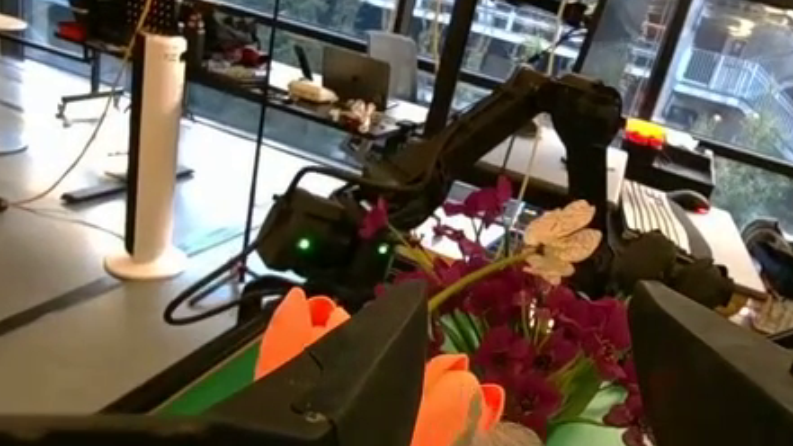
end effector to the leaf at <570, 218> axial (centimetres) = 7.3
gripper lateral delta to the leaf at <570, 218> (centimetres; use signs: + is left) = -2.2
